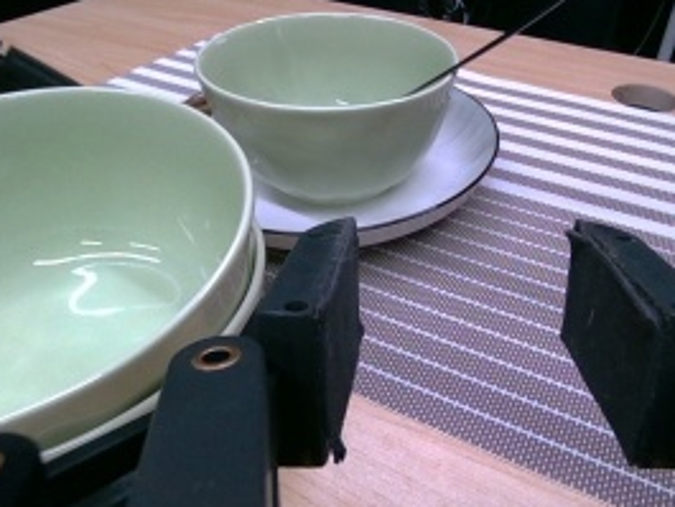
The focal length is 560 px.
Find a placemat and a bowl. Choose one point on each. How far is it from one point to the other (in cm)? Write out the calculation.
Placemat: pixel (666, 177), depth ≈ 32.4 cm
Bowl: pixel (309, 75), depth ≈ 31.3 cm
Offset across the image ≈ 21.4 cm
Depth offset = 32.4 - 31.3 = 1.1 cm
Straight-line distance = sqrt(offset across the image^2 + depth offset^2) = sqrt(21.4^2 + 1.1^2) = 21.4 cm
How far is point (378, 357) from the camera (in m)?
0.214
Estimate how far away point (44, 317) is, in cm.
18.0
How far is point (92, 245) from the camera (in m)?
0.191
